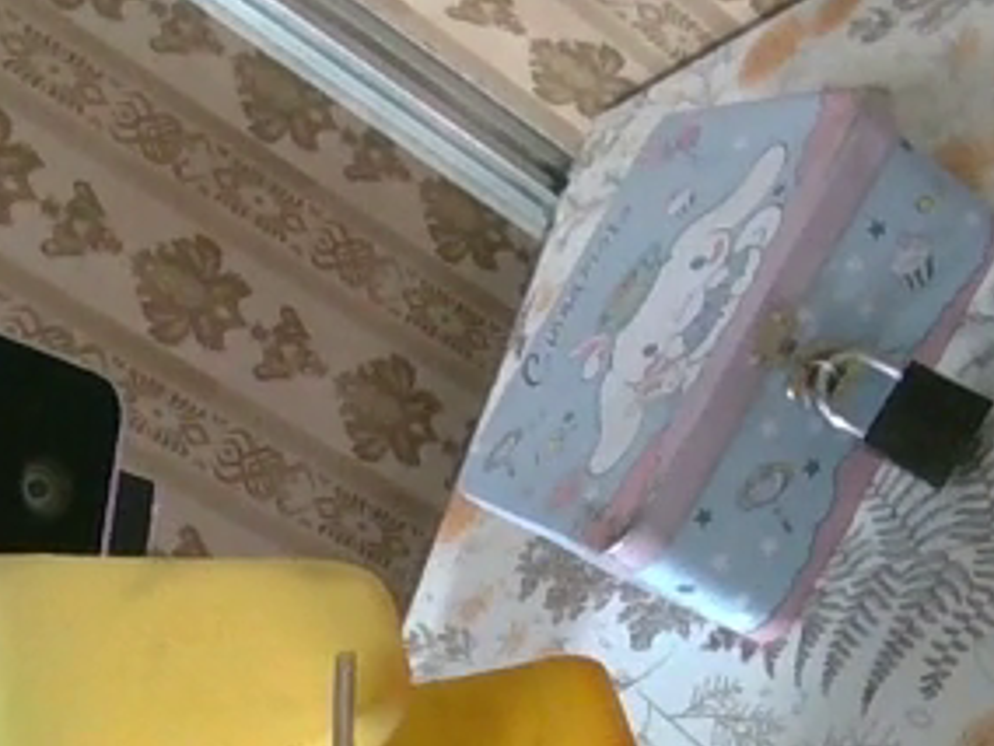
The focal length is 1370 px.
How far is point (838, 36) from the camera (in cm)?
61.4
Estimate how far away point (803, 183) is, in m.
0.443
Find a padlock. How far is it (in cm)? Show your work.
Pixel: (911, 422)
Opposite edges: (801, 362), (979, 451)
Apparent span = sqrt((979 - 801)^2 + (451 - 362)^2) = 199 px
Actual span: about 6.0 cm
Depth = focal length * actual span / apparent span = 1370 * 6.0 / 199 = 41.3 cm
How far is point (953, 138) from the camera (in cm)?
50.9
